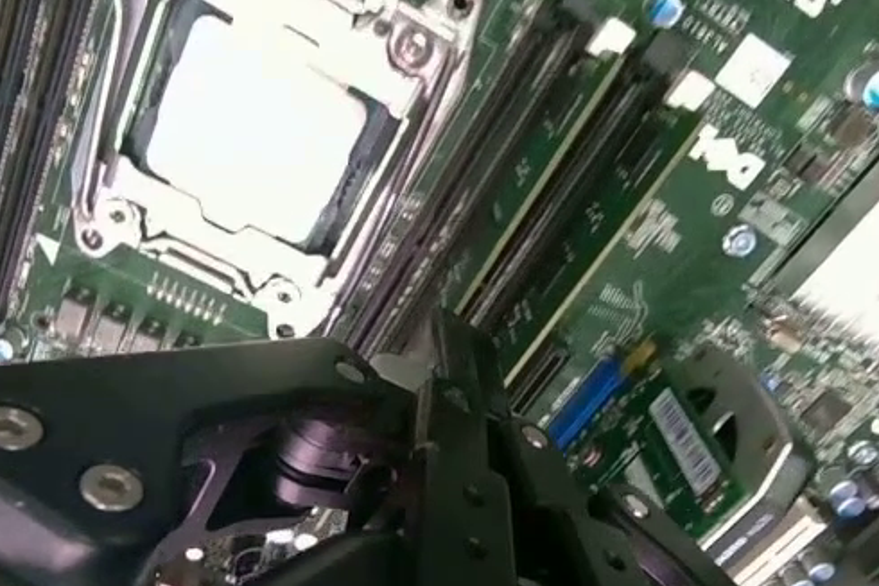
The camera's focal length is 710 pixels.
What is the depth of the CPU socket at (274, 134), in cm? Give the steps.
Real size ≈ 7.8 cm
Edges: (96, 91), (417, 169)
Apparent size = √((417 − 96)² + (169 − 91)²) = 330 px
Depth = focal length × real size ÷ apparent size = 710 × 7.8 ÷ 330 = 16.8 cm
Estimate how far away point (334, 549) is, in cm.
8.5
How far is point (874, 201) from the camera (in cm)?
17.2
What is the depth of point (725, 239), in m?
0.185
